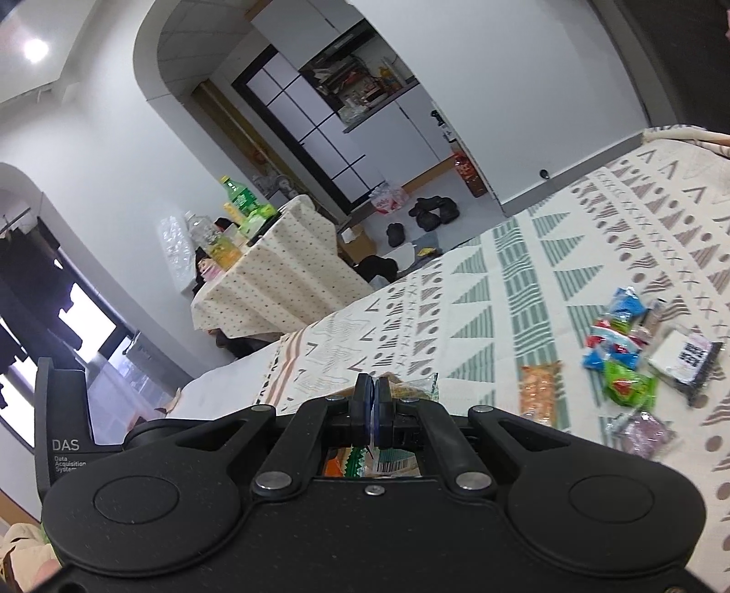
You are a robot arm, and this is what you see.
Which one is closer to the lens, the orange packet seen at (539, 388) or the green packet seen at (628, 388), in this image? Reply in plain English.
It's the green packet.
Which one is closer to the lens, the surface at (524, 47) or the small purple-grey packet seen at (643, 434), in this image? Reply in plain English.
It's the small purple-grey packet seen at (643, 434).
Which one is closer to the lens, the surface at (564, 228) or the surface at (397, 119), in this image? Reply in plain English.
It's the surface at (564, 228).
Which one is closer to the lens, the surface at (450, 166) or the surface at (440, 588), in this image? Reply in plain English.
It's the surface at (440, 588).
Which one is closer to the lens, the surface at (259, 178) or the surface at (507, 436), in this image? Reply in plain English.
It's the surface at (507, 436).
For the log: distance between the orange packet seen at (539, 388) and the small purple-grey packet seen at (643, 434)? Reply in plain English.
Around 13 cm, point to point.
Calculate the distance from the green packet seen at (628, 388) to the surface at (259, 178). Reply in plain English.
approx 329 cm
